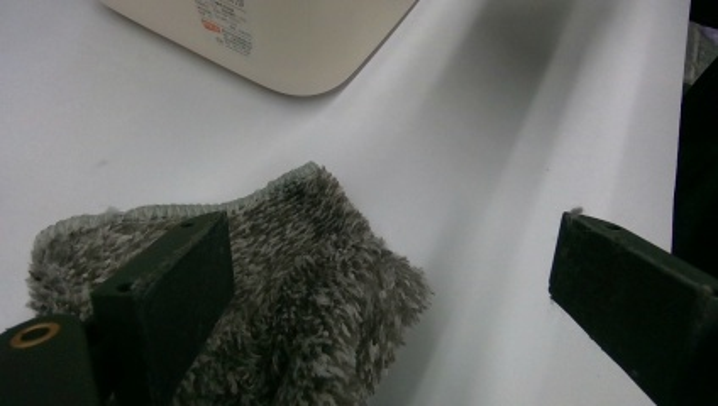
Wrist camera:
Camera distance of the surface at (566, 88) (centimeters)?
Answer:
22 centimeters, roughly.
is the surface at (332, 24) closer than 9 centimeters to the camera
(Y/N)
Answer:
N
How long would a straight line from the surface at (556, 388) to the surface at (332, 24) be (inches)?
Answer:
About 7 inches apart.
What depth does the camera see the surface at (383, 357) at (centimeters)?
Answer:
11 centimeters from the camera.
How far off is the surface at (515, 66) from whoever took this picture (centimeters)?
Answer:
I'd say 23 centimeters.
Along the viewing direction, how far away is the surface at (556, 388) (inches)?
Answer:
I'd say 6 inches.
